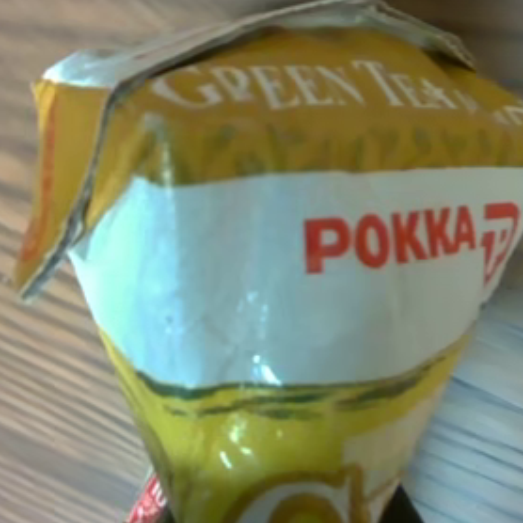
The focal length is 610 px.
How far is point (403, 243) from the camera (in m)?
0.061
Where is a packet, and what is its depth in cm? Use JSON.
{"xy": [292, 174], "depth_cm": 5.7}
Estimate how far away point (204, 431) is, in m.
0.058
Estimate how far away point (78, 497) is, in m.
0.156
